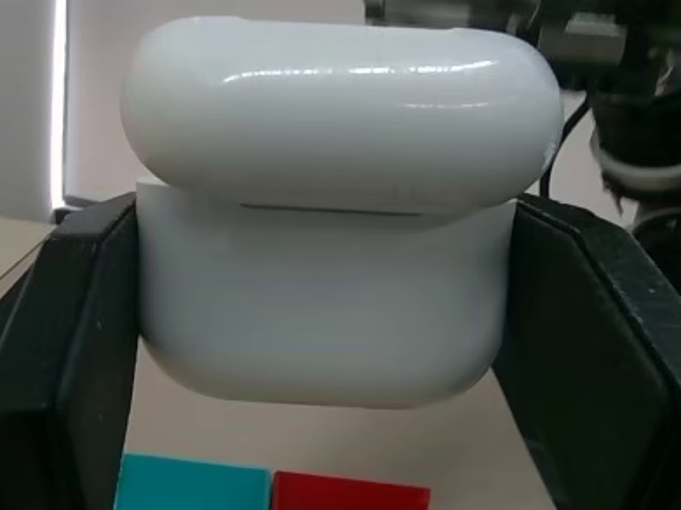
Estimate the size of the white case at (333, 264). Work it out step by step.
Physical size ≈ 5.0 cm
Edges: (325, 404), (347, 25)
Apparent size = sqrt((347 - 325)^2 + (404 - 25)^2) = 380 px
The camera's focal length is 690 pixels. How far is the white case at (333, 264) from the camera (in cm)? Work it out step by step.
Distance from the camera = focal length * physical size / apparent size = 690 * 5.0 / 380 = 9.1 cm
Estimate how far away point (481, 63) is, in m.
0.076
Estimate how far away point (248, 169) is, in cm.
7.7
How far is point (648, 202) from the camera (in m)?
0.325
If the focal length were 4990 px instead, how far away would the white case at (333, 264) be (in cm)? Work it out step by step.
Distance from the camera = focal length * physical size / apparent size = 4990 * 5.0 / 380 = 65.7 cm
